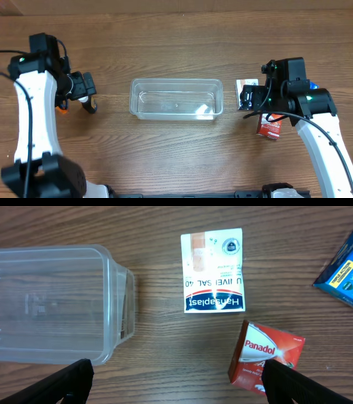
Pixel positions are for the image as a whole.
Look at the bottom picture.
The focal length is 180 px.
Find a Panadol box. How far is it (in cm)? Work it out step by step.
Pixel: (267, 354)
Edges: (255, 392), (275, 329)
Size in the image = √((275 - 255)² + (392 - 329)²) = 66 px
Actual size ≈ 8.6 cm
Depth = focal length × actual size / size in the image = 180 × 8.6 / 66 = 23.5 cm
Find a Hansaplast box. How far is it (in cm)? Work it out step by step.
Pixel: (214, 272)
Edges: (211, 231), (215, 312)
Size in the image = √((215 - 211)² + (312 - 231)²) = 81 px
Actual size ≈ 10.6 cm
Depth = focal length × actual size / size in the image = 180 × 10.6 / 81 = 23.6 cm
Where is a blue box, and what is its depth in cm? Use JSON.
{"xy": [339, 272], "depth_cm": 21.1}
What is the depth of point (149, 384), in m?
0.29
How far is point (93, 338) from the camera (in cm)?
30.3
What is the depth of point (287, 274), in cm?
24.9
